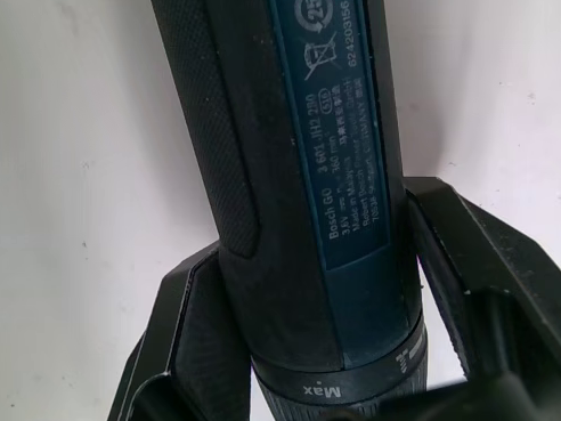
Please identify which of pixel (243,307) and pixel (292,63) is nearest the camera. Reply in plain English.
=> Depth-wise, of pixel (243,307) and pixel (292,63), the nearer is pixel (292,63).
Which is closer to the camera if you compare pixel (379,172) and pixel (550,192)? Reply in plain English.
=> For pixel (379,172) versus pixel (550,192), closer to the camera is pixel (379,172).
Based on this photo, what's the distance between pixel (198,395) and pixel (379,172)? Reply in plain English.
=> Between pixel (198,395) and pixel (379,172), the distance is 4.5 centimetres.
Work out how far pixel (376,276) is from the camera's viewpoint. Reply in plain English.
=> The estimated depth of pixel (376,276) from the camera is 7.9 centimetres.
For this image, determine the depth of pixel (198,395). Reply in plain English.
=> In this image, the depth of pixel (198,395) is roughly 7.0 centimetres.
